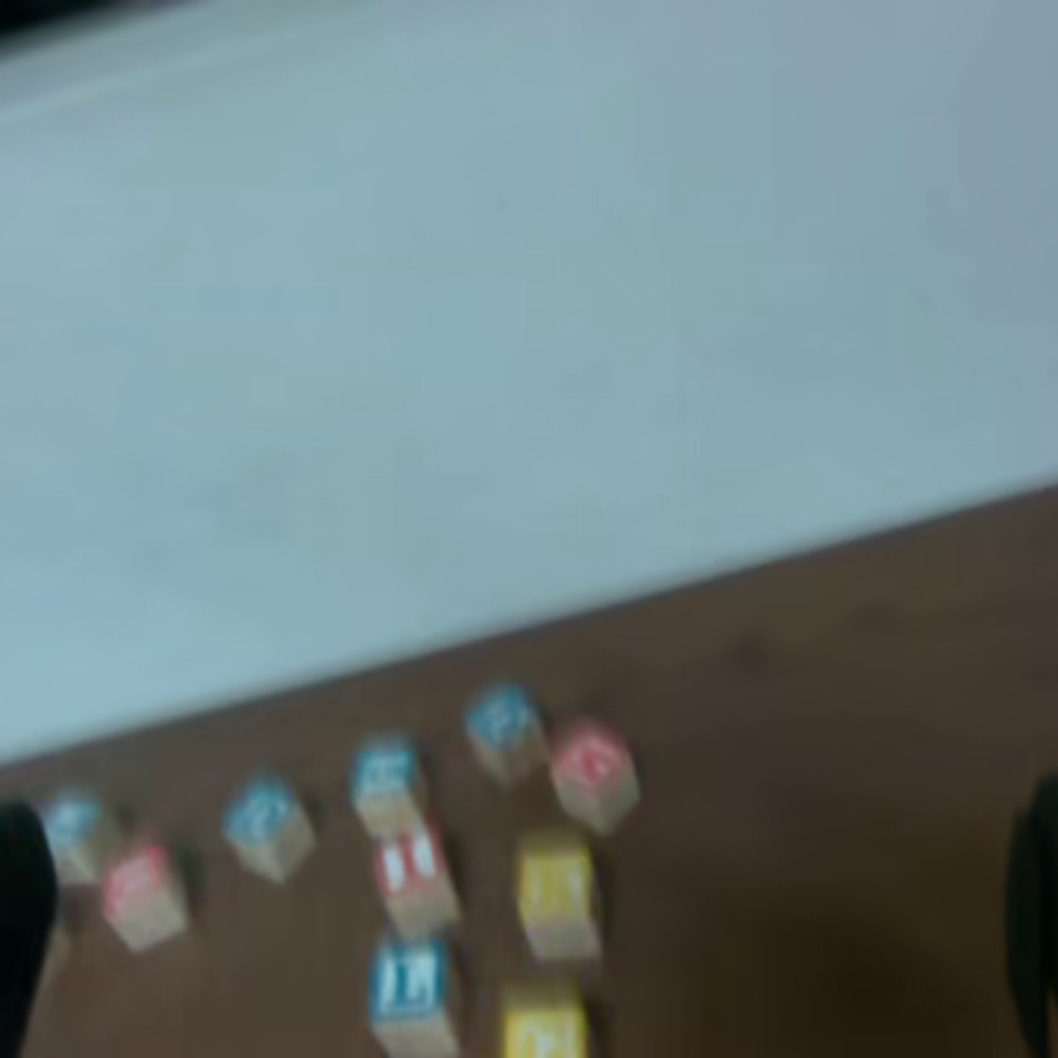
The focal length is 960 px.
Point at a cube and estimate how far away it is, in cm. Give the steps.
Location: (268, 824)
Edge pixels: (238, 796), (302, 860)
Apparent span = √((302 - 238)² + (860 - 796)²) = 91 px
True span ≈ 4.7 cm
Distance = focal length × true span / apparent span = 960 × 4.7 / 91 = 49.6 cm
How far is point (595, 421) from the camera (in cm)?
54.4
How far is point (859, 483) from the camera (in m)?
0.585
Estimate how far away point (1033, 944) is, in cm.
9.3
